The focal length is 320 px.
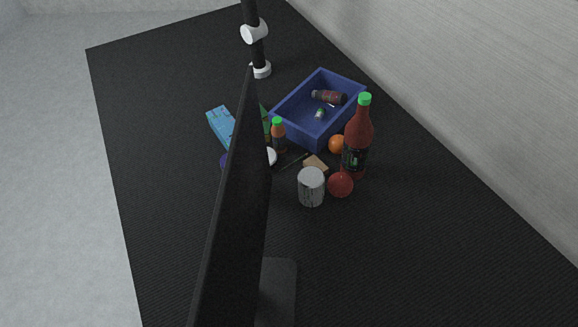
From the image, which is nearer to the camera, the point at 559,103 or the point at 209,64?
the point at 559,103

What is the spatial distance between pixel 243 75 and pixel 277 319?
3.065 feet

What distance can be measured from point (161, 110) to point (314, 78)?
586 mm

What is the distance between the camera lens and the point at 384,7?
1.13m

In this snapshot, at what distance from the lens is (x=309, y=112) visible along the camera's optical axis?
3.812ft

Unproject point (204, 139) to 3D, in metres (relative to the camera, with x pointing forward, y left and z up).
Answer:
(1.115, 0.291, 0.081)

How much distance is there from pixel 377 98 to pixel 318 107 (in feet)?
0.74

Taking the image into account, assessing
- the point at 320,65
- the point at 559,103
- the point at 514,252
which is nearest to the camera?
the point at 559,103

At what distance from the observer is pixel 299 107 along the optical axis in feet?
3.87

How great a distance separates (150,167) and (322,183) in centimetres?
57.8

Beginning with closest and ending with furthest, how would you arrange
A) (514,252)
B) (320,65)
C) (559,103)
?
(559,103), (514,252), (320,65)

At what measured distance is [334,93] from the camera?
1.11m

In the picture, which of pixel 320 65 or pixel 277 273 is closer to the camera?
pixel 277 273

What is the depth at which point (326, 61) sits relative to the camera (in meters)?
1.34

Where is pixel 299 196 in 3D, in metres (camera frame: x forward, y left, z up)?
(0.922, -0.030, -0.094)

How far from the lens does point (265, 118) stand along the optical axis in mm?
1127

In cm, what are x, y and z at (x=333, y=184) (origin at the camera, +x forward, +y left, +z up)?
(90.5, -12.5, -6.0)

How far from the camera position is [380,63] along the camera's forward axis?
1.28 metres

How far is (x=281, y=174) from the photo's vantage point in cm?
100.8

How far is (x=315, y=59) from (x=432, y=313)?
3.331 ft

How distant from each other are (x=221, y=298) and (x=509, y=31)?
86.8 cm

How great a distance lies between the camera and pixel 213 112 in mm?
1095

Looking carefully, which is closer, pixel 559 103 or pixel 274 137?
pixel 559 103
